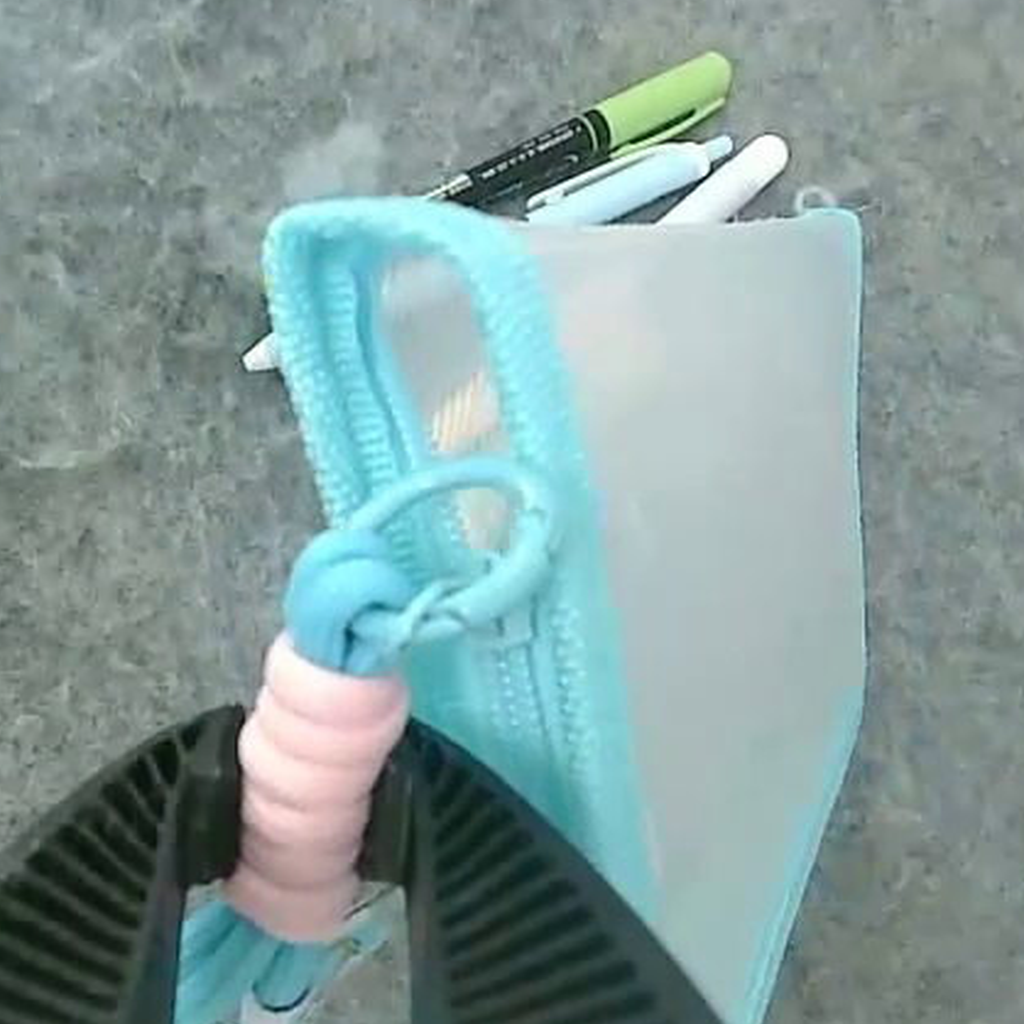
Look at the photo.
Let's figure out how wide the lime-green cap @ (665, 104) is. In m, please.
0.016 metres
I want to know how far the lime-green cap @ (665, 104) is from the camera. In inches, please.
11.5 inches
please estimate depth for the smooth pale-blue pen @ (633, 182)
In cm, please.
29.1 centimetres
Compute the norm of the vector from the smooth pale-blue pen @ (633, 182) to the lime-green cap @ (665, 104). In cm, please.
2.3 centimetres
